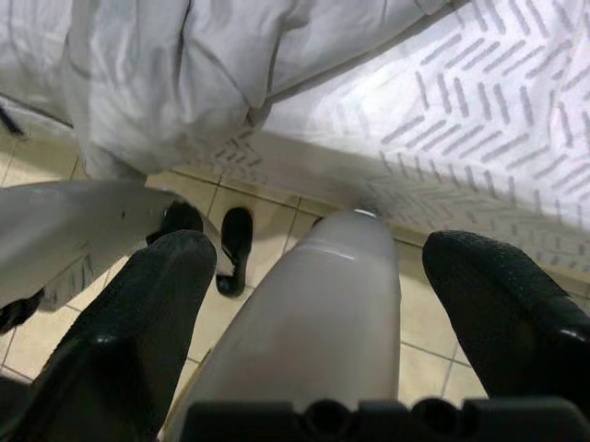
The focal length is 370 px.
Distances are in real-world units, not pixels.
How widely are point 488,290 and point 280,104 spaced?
292 millimetres

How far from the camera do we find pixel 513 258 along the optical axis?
0.077 m

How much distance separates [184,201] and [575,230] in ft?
1.372

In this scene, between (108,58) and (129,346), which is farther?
(108,58)

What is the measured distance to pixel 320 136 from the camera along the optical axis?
341mm

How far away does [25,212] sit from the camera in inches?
10.54

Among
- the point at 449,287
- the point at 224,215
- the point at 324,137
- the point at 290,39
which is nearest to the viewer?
the point at 449,287

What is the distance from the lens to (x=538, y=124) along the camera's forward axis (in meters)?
0.293

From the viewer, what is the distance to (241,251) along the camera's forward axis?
2.409ft

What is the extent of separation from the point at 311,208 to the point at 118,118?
467 mm

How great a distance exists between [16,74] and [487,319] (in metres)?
0.519

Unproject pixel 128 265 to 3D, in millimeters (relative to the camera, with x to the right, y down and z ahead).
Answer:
(-35, 10, 77)

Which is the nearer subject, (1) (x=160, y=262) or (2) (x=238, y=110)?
(1) (x=160, y=262)

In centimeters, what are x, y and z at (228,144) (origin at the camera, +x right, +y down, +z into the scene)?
(-7.5, -8.2, 41.4)

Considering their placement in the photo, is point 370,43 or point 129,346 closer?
point 129,346

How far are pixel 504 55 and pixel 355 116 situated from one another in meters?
0.127

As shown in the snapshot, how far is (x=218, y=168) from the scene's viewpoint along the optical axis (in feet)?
1.648

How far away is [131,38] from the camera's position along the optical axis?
12.23 inches

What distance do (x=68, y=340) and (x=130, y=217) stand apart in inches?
13.07

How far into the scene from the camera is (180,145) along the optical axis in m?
0.361

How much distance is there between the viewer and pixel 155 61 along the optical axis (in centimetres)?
30.8

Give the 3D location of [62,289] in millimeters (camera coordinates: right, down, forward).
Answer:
(-193, 60, 305)

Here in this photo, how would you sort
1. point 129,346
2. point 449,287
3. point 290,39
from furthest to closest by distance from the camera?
point 290,39 → point 449,287 → point 129,346
